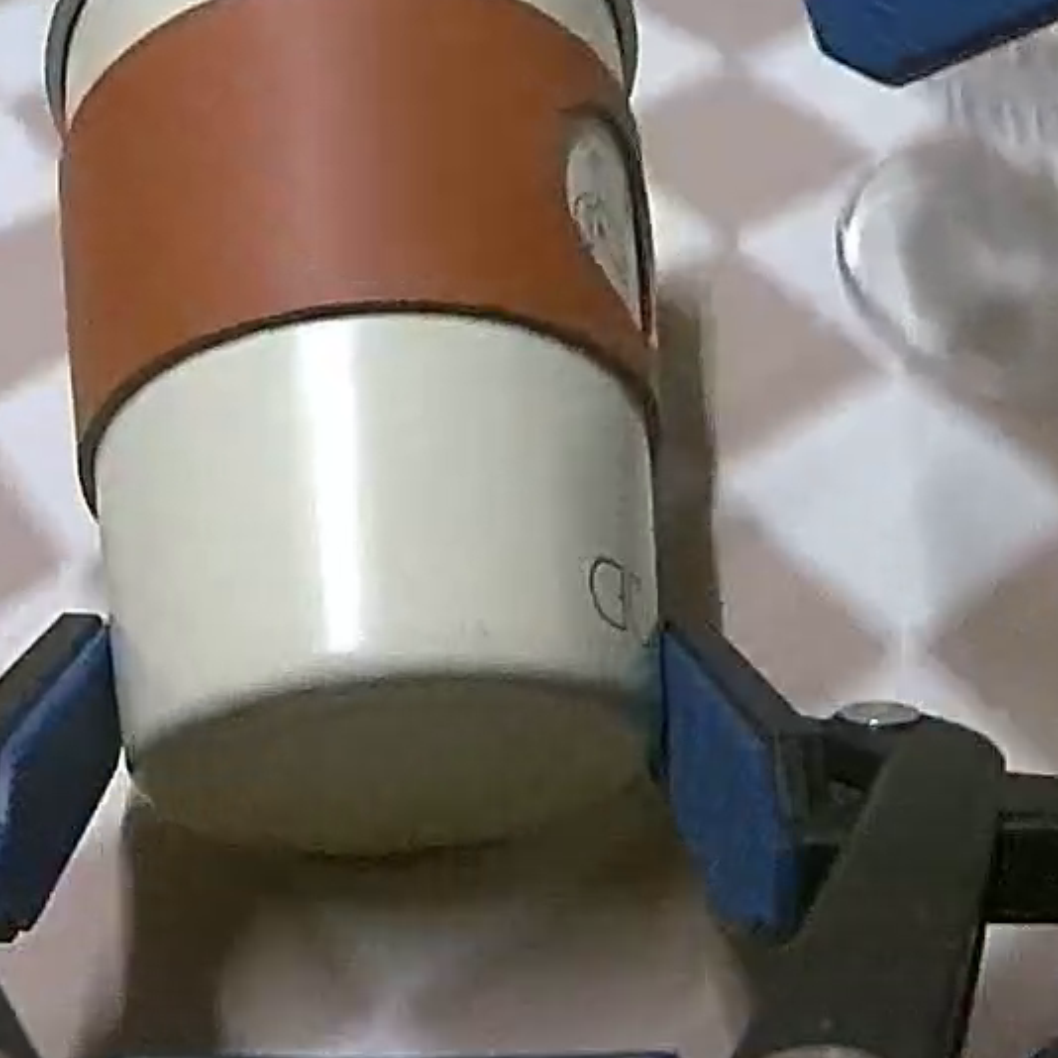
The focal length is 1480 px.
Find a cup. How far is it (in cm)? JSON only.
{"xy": [361, 329], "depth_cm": 13.4}
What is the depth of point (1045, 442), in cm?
21.2
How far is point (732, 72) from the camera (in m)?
0.29
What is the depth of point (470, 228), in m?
0.14
